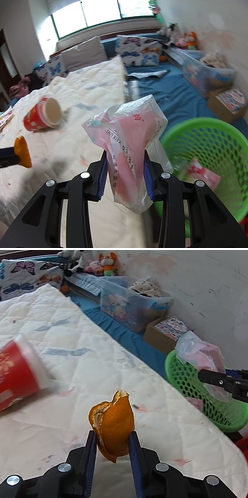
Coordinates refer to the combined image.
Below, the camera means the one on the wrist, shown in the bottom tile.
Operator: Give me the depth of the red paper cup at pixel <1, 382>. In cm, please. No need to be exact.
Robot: 16cm.
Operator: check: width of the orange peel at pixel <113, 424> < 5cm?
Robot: Yes.
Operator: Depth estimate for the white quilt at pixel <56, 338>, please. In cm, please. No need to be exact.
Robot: 32cm.
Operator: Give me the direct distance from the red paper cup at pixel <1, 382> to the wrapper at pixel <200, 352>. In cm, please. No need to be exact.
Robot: 25cm.
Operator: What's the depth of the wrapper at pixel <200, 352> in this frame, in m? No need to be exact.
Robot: 0.21m.
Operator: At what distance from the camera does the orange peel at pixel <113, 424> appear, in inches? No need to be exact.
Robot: 5in.
